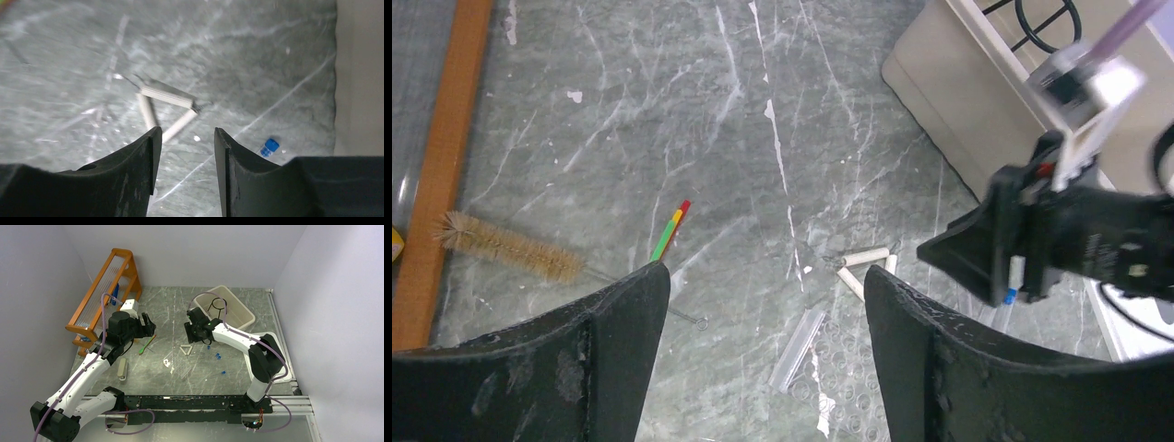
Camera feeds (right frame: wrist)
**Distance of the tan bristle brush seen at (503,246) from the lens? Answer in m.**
about 0.289 m

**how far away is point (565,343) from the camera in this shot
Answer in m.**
about 0.078 m

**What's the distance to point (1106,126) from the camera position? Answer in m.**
about 0.223 m

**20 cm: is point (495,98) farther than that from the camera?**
yep

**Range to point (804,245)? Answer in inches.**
about 15.2 in

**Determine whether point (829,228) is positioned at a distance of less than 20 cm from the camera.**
nope

